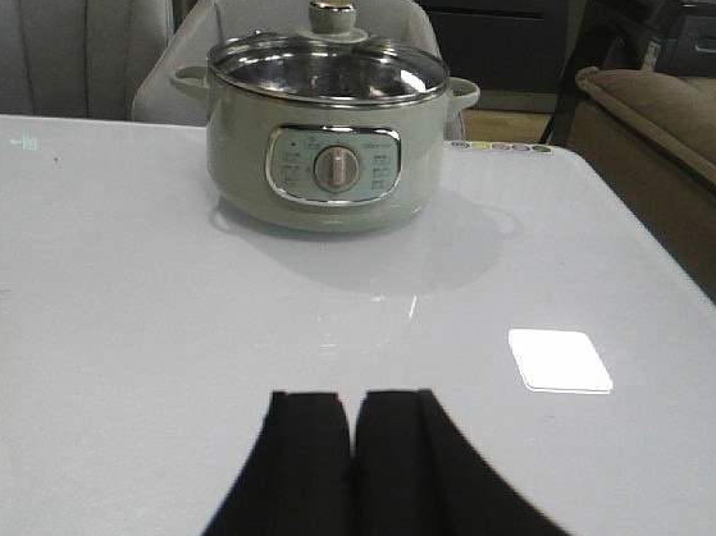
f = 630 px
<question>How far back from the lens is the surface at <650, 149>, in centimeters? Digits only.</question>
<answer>136.4</answer>
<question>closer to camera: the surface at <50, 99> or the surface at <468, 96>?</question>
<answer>surface at <468, 96></answer>
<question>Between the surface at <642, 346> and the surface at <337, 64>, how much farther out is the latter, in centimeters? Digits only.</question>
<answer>7.9</answer>
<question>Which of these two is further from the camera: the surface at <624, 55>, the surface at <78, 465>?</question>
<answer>surface at <624, 55></answer>
